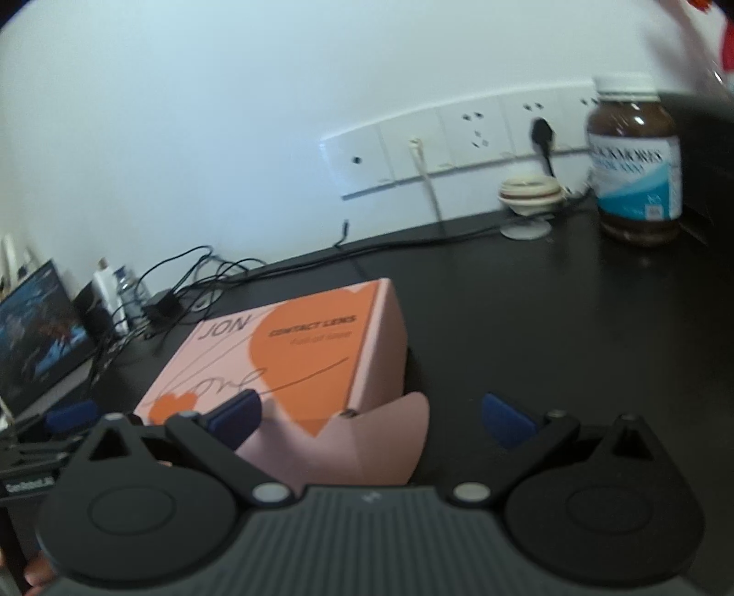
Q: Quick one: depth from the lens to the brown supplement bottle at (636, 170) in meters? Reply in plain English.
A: Maybe 0.206m.
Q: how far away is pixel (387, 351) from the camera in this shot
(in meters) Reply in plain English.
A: Depth: 0.199m.
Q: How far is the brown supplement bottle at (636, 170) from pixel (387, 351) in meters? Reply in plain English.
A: Around 0.264m.
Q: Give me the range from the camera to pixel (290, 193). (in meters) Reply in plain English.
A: The camera is 0.498m from pixel (290, 193).
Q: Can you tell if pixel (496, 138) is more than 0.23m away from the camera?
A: Yes
